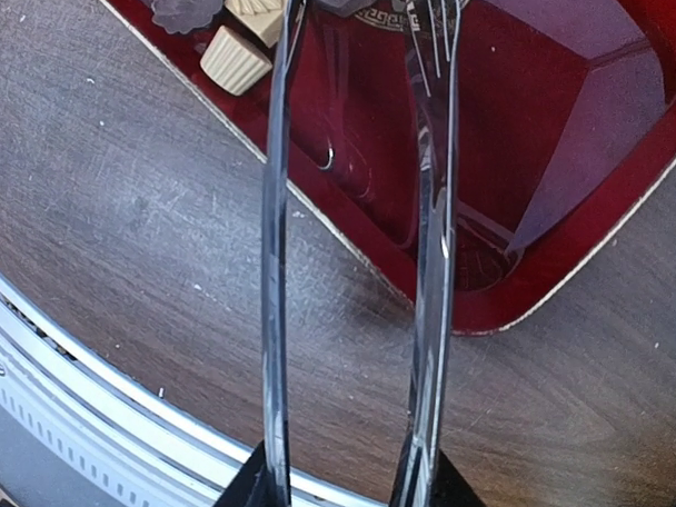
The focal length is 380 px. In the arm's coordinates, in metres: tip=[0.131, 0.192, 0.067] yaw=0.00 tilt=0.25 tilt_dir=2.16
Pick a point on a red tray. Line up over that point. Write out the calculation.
Red tray: pixel (576, 78)
Spot straight below the gripper: (367, 356)
Offset right in the picture ≈ 0.081 m
Offset up in the picture ≈ 0.112 m
Picture right, in the arm's axes = (cos(yaw), sin(yaw)) = (cos(0.00), sin(0.00)) = (1.000, 0.000)
Picture up, in the arm's axes = (-sin(yaw), cos(yaw)) = (0.000, 1.000)
Move = offset right · picture right + offset up · picture up = 0.081 · (1.000, 0.000) + 0.112 · (0.000, 1.000) = (0.081, 0.112) m
New position = tip + move = (0.131, 0.192) + (0.081, 0.112) = (0.212, 0.304) m
Distance to move = √(0.081² + 0.112²) = 0.138 m
Lined up already (within 0.02 m)? 0.138 ≥ 0.02, so no
